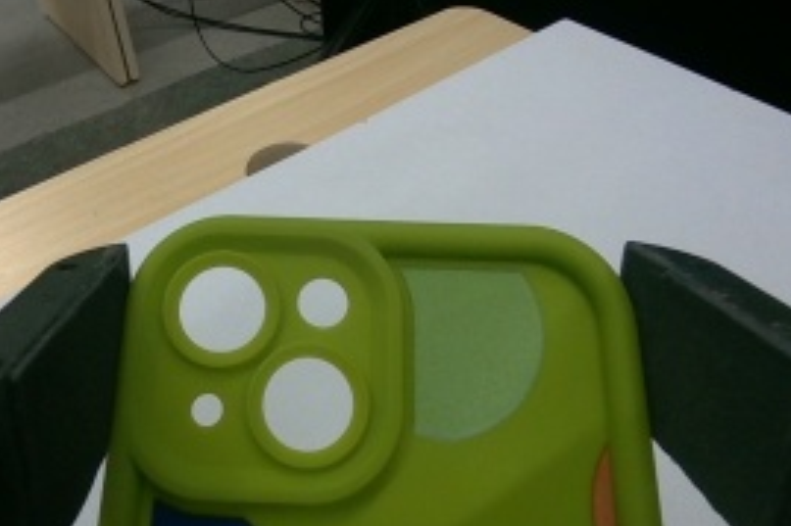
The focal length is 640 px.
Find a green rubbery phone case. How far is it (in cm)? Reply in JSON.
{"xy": [383, 427], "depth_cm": 8.4}
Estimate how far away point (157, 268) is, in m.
0.090
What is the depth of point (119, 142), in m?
1.457
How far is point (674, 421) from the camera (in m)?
0.080
